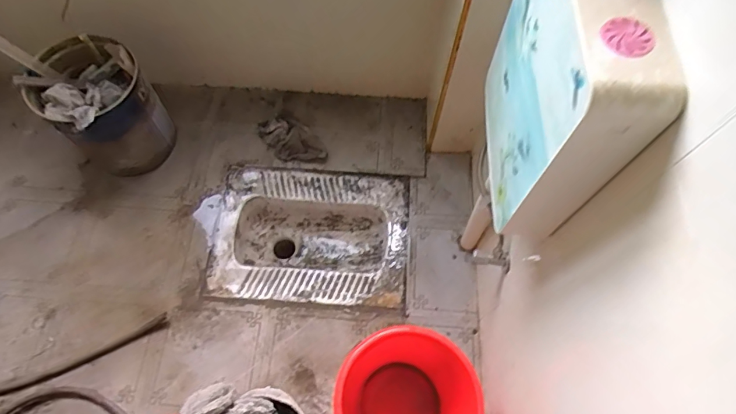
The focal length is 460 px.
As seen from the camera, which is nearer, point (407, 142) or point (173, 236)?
point (173, 236)

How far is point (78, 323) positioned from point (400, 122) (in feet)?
3.681

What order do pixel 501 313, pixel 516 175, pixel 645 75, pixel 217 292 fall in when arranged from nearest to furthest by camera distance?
pixel 645 75
pixel 516 175
pixel 501 313
pixel 217 292

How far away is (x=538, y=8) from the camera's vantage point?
0.667 m

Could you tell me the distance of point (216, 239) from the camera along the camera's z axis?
1341 millimetres

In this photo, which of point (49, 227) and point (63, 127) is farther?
point (49, 227)

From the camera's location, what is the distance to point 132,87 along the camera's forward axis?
119.2 centimetres

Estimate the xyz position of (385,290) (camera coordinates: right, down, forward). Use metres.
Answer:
(0.050, 0.235, 1.283)

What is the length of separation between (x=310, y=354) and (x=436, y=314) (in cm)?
35.9

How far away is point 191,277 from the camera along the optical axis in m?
1.297

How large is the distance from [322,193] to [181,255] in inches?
17.96

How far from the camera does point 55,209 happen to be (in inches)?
54.16

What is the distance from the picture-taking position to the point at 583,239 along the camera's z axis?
2.347ft

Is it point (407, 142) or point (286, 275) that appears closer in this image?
point (286, 275)

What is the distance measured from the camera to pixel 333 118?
1.535m

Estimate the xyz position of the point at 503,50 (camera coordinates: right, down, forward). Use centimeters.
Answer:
(25.0, -28.9, 84.2)

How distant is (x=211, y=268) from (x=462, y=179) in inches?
31.39

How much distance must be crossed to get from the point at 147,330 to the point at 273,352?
33.5cm

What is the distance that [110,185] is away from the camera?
139.6cm

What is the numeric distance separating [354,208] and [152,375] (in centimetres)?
72.3

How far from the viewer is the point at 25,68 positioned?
117.5cm

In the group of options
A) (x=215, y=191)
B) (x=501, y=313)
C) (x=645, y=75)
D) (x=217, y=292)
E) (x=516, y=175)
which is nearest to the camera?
(x=645, y=75)

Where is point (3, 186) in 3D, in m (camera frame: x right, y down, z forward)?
(-1.110, -0.061, 1.386)
